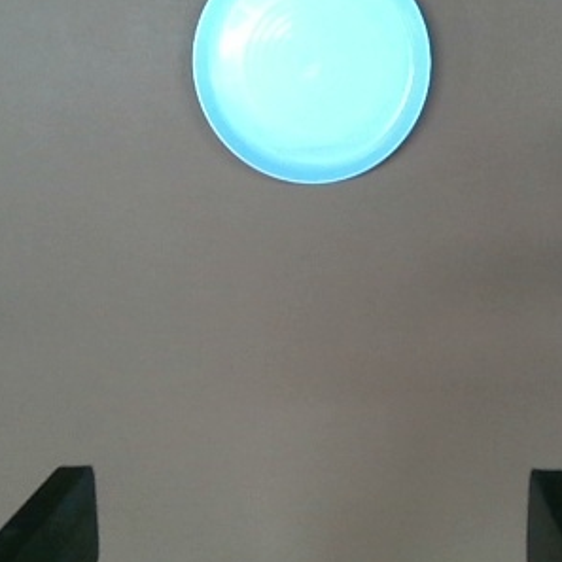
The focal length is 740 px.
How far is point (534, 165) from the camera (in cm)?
59.8
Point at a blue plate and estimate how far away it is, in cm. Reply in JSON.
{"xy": [311, 53], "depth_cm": 58.0}
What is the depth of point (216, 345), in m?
0.640
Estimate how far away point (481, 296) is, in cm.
62.2
